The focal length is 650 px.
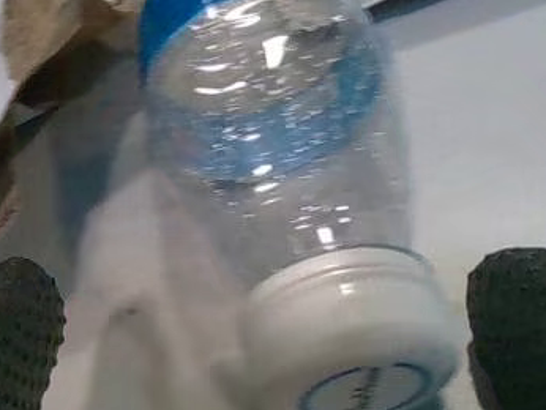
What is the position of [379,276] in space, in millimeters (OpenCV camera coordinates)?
(14, 10, 87)

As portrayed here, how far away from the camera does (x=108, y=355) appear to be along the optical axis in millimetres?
127

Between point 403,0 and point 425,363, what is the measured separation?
0.444 feet

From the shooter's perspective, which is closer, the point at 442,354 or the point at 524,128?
the point at 442,354

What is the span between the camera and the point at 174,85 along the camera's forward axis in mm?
122

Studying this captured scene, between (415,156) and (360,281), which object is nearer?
(360,281)

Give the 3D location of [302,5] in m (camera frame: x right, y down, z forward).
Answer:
(0.005, -0.036, 0.120)

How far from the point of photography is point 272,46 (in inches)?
4.57

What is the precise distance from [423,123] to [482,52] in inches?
1.16

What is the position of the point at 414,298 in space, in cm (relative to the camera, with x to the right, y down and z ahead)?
(1.8, 1.2, 8.6)

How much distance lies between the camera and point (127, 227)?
6.14 inches

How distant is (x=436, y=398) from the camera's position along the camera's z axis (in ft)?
0.332

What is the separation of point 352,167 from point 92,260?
0.074m

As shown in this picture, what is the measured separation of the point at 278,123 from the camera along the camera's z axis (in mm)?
110

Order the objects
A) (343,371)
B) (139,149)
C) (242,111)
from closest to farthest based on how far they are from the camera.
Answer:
(343,371) → (242,111) → (139,149)

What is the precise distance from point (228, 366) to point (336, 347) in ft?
0.129

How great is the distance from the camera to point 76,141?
0.191m

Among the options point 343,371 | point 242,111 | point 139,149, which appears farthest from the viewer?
point 139,149

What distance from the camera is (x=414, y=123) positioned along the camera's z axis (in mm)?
152

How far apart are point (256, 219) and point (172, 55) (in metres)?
0.040

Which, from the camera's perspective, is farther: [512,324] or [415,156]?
[415,156]

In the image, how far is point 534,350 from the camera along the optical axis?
3.27 inches
